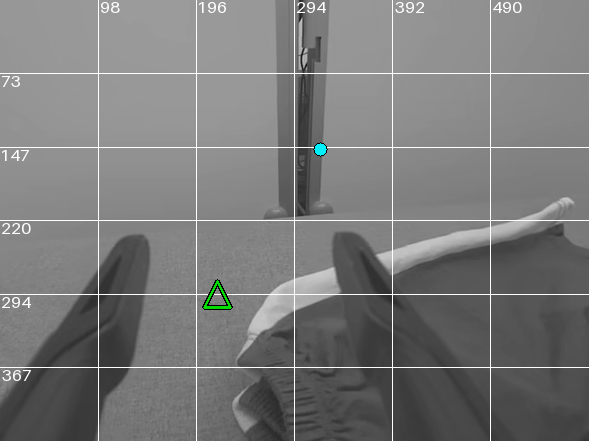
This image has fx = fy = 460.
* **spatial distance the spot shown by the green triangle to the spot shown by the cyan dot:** 41.1 cm.
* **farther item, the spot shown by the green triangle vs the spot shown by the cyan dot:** The spot shown by the cyan dot.
